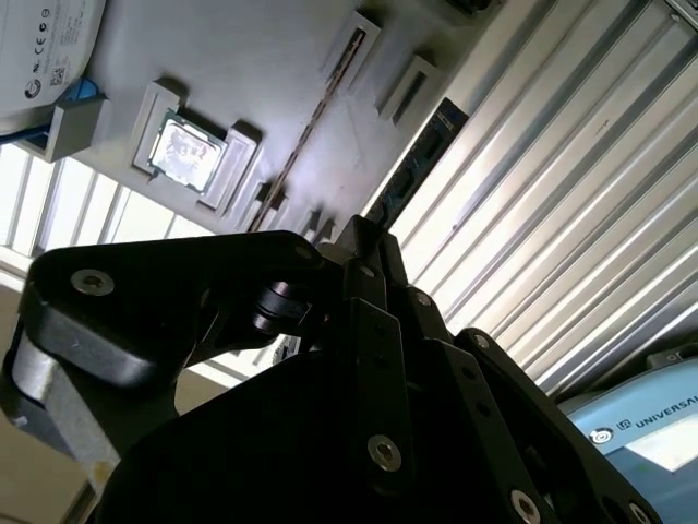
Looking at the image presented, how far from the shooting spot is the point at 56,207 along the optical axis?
11.33 inches

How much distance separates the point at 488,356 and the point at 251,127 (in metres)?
0.196

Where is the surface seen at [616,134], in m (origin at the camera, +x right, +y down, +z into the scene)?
(0.156, -0.073, 0.247)

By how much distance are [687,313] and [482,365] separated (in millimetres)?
289

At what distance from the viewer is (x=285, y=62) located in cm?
23.2

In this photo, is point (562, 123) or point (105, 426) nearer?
point (105, 426)

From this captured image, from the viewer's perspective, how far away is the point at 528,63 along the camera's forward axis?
231 mm

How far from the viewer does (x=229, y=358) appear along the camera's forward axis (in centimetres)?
34.9

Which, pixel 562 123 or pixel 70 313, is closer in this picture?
pixel 70 313

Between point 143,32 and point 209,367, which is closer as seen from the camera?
point 143,32

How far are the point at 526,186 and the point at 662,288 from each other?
131mm

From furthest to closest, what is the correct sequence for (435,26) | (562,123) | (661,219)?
1. (661,219)
2. (562,123)
3. (435,26)

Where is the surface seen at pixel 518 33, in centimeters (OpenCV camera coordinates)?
(9.0, -11.9, 22.4)

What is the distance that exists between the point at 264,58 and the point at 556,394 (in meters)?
0.327

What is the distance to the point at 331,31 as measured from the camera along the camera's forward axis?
0.224 meters

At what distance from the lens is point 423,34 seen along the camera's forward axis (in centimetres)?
22.4

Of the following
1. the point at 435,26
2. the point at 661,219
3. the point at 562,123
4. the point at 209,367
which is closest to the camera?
the point at 435,26

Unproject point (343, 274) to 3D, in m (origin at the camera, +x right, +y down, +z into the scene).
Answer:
(-0.001, 0.004, 0.113)

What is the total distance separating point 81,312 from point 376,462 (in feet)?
0.167

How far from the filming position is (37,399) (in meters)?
0.075

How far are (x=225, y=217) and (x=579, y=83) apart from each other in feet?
0.725

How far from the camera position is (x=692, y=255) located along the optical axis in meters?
0.283

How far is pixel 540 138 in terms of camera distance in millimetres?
250
